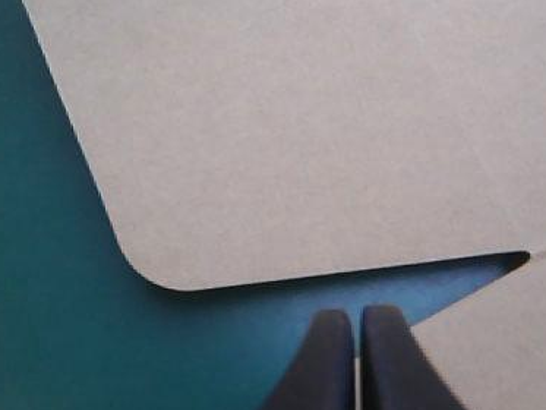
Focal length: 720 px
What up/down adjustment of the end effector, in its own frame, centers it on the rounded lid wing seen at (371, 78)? up by 2.1 centimetres
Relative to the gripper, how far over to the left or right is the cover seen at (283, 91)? left by 2.0 centimetres
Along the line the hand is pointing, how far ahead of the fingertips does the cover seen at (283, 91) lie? approximately 11.0 centimetres
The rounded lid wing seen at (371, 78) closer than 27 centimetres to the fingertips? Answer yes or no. yes
